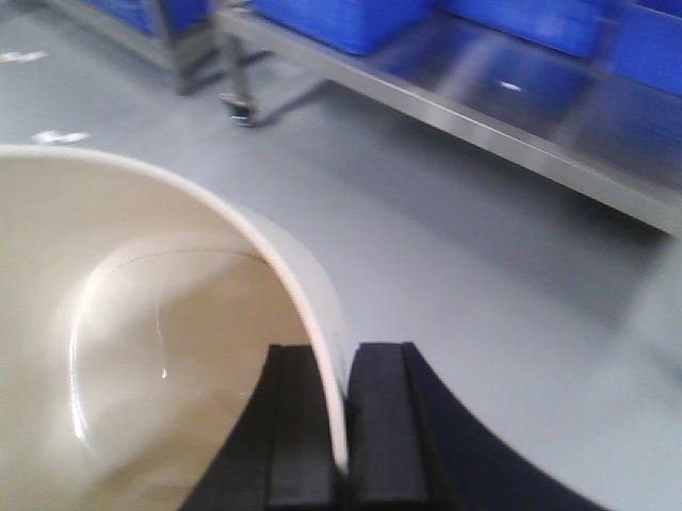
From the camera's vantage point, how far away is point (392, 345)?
117 mm

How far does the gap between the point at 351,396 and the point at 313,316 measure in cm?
1.9

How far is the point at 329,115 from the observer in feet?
5.56

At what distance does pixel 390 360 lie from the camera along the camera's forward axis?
0.11m

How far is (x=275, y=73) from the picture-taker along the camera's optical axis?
1.87 m

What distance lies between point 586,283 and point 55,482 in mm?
1237

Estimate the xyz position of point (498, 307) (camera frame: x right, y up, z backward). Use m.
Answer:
(0.351, -0.154, -1.186)

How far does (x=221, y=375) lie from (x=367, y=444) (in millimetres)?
124

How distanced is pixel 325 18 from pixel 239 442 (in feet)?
4.15

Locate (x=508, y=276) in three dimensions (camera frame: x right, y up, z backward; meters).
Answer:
(0.393, -0.089, -1.243)

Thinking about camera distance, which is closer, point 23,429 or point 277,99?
point 23,429

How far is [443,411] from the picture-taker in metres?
0.09

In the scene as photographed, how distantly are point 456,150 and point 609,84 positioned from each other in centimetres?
47.8

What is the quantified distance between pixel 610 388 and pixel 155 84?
5.372 feet

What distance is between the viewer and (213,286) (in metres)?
0.20

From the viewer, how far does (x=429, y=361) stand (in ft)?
3.59

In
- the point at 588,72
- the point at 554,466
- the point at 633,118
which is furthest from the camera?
the point at 588,72

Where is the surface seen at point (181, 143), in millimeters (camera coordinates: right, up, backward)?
(-487, 292, -1609)

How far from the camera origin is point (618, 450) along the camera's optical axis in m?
0.97

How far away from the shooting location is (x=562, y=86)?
1.16m

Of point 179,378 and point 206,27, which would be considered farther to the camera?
point 206,27

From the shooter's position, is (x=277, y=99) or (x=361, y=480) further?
(x=277, y=99)

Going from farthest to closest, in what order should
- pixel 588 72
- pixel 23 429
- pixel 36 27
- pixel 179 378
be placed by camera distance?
pixel 36 27 → pixel 588 72 → pixel 179 378 → pixel 23 429
